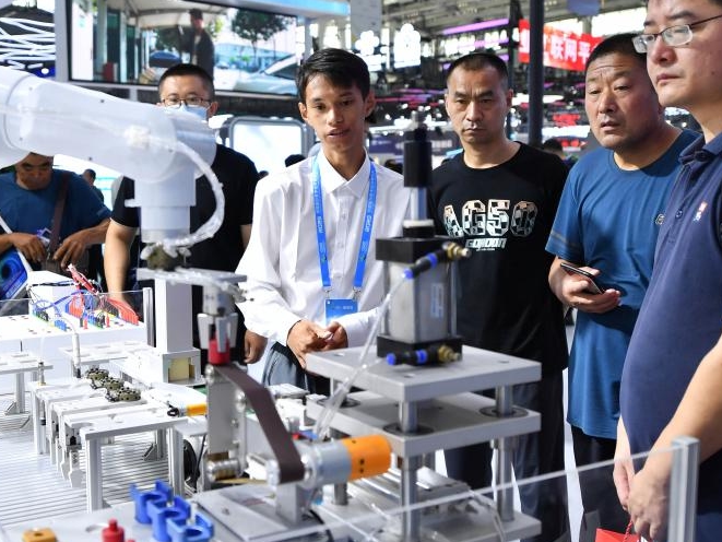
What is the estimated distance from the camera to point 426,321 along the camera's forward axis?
3.08ft

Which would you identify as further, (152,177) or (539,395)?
(539,395)

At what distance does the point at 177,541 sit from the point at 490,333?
1463 mm

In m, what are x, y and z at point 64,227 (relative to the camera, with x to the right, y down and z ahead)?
(-1.12, -0.16, 3.07)

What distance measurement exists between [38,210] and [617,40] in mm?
2107

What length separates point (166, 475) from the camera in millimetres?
1455

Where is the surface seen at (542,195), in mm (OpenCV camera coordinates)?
(480, -202, 2194)

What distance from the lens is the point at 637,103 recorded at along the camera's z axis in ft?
6.30

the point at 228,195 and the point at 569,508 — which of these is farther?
the point at 228,195

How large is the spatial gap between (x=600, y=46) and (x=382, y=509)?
148 centimetres

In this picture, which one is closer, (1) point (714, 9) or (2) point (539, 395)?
(1) point (714, 9)

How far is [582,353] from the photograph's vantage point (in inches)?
78.1

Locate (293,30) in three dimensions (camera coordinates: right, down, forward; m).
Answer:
(-0.83, -2.94, 9.98)

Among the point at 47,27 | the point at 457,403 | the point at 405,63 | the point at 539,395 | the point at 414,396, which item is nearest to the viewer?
the point at 414,396

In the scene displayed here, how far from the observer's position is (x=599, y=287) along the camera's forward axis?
191 centimetres

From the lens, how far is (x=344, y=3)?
10.3 metres

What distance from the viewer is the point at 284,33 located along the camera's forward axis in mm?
9918

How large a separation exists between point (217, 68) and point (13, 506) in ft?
28.4

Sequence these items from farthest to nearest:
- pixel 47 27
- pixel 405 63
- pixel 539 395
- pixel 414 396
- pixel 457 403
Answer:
1. pixel 405 63
2. pixel 47 27
3. pixel 539 395
4. pixel 457 403
5. pixel 414 396

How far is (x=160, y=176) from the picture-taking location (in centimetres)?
96

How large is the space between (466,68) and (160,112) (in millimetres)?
1431

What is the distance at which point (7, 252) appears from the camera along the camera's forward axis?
2934 mm

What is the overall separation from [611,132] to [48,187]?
6.83 feet
